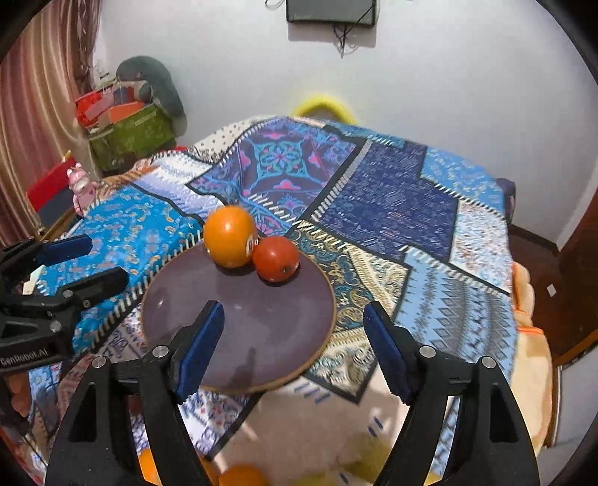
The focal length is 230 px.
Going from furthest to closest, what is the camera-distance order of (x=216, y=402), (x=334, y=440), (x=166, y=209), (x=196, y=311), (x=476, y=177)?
(x=476, y=177), (x=166, y=209), (x=196, y=311), (x=216, y=402), (x=334, y=440)

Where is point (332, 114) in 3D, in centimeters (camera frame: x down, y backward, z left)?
(-67.4, -101.8, -20.3)

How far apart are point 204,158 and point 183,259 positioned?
0.230 metres

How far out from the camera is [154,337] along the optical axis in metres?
0.174

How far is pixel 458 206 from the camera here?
31.2 cm

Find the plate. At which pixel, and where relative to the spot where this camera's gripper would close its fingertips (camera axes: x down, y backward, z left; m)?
[261,336], offset (0.044, -0.071, 0.029)

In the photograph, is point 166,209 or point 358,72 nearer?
point 166,209

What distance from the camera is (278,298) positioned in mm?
234

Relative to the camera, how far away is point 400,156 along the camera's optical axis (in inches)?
15.31

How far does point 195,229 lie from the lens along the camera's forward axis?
0.905ft

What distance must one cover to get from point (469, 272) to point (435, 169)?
0.204 metres

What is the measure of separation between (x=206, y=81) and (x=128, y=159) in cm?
64.7

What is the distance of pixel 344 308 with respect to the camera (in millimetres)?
234

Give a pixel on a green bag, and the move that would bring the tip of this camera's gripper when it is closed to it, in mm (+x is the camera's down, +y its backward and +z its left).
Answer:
(127, 138), offset (-658, -820, 935)

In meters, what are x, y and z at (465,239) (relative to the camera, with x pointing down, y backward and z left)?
(-0.014, -0.283, -0.267)

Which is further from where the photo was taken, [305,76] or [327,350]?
[305,76]

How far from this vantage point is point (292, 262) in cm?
23.6

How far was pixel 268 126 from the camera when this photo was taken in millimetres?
416

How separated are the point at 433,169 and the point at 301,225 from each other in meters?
0.275

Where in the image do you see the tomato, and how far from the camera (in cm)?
[275,259], 23.4 cm
